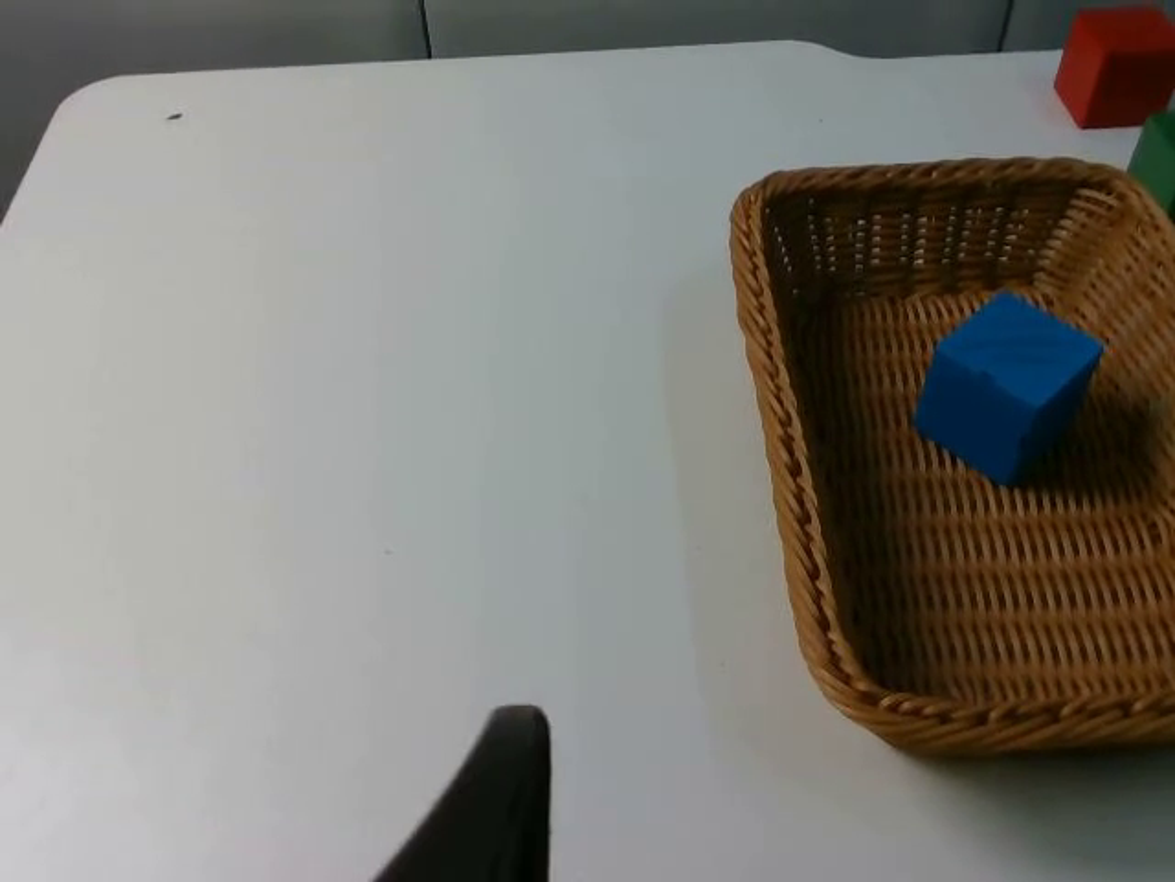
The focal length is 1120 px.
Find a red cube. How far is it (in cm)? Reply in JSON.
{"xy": [1115, 74], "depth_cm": 65.2}
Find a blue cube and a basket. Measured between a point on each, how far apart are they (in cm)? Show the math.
Blue cube: pixel (1010, 375), depth ≈ 46.1 cm
Basket: pixel (977, 616), depth ≈ 45.0 cm
Difference in the image plane ≈ 9.8 cm
Depth difference = 46.1 - 45.0 = 1.1 cm
Straight-line distance = sqrt(difference in the image plane^2 + depth difference^2) = sqrt(9.8^2 + 1.1^2) = 9.9 cm
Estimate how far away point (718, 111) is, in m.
0.706
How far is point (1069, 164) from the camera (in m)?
0.545
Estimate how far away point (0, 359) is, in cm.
57.9
